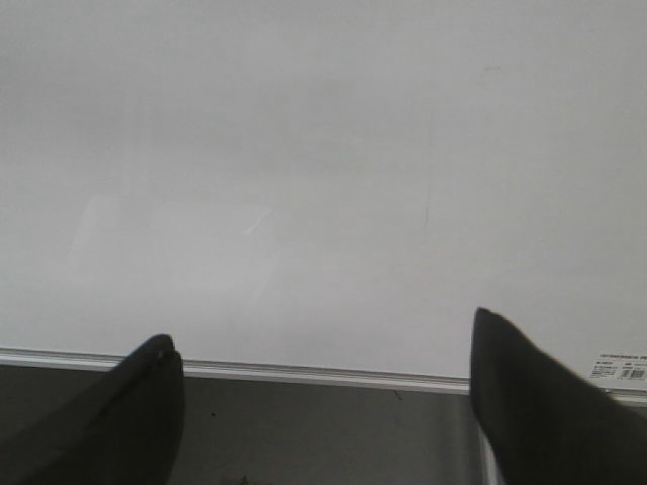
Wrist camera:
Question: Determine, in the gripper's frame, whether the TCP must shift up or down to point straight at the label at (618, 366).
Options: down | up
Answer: down

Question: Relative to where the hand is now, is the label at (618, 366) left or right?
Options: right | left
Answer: right

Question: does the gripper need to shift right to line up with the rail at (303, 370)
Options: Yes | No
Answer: No

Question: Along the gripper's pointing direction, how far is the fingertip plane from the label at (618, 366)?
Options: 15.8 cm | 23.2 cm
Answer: 23.2 cm

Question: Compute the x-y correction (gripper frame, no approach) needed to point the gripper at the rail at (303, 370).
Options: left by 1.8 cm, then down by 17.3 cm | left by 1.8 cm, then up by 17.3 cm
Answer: left by 1.8 cm, then down by 17.3 cm

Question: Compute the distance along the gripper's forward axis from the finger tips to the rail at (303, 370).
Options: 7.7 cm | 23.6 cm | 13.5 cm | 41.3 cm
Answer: 23.6 cm

